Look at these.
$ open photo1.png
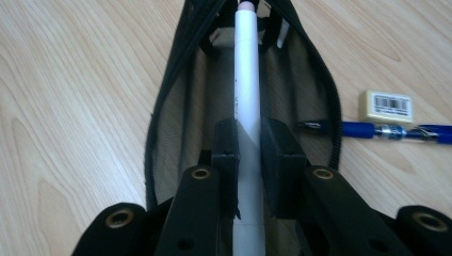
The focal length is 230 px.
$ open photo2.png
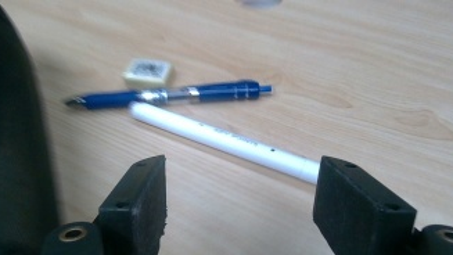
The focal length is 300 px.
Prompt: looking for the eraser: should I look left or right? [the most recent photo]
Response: Left.

